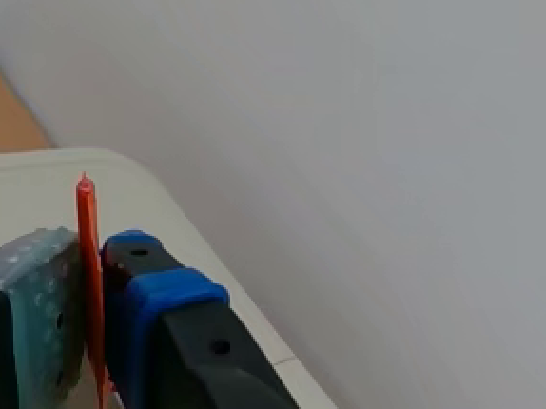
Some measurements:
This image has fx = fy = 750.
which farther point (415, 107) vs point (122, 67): point (122, 67)
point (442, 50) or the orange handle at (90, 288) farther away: point (442, 50)
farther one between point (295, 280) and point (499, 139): point (295, 280)
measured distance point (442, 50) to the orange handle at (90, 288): 59.5cm
